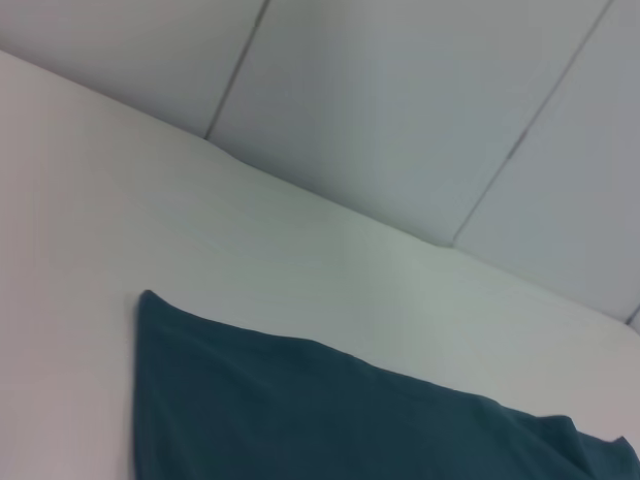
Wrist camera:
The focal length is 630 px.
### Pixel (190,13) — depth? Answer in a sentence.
By my estimate, pixel (190,13) is 0.729 m from the camera.

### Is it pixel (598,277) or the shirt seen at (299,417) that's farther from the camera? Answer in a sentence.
In terms of distance to the camera, between pixel (598,277) and the shirt seen at (299,417) the larger belongs to pixel (598,277).

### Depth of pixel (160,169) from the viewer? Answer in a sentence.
The range from the camera to pixel (160,169) is 0.661 m.

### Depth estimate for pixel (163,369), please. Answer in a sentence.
The image puts pixel (163,369) at a depth of 0.392 m.

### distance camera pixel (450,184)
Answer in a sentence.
The camera is separated from pixel (450,184) by 0.889 m.

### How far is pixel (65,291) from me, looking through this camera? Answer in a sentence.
Along the camera's viewing axis, pixel (65,291) is 0.418 m out.

